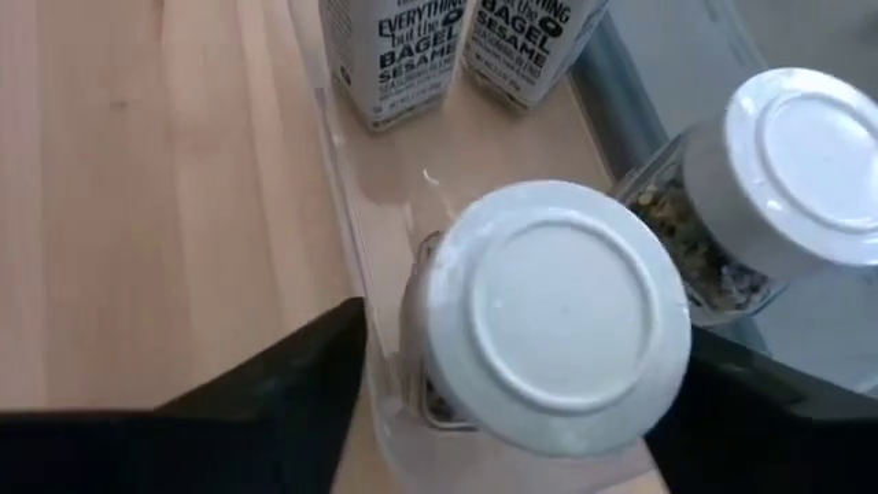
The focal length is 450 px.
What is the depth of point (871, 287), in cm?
20.1
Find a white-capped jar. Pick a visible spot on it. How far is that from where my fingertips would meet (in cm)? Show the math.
Where the fingertips would meet: pixel (481, 320), depth ≈ 10.9 cm
White-capped jar: pixel (755, 192), depth ≈ 8.1 cm
Forward = object depth - fingertip depth = 8.1 - 10.9 = -2.8 cm
Right of the fingertips ≈ 4.8 cm
Down from the fingertips ≈ -2.8 cm
Straight-line distance = √(forward² + right² + down²) = √((-2.8)² + 4.8² + (-2.8)²) = 6.2 cm
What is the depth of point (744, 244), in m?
0.084
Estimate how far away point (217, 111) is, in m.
0.198
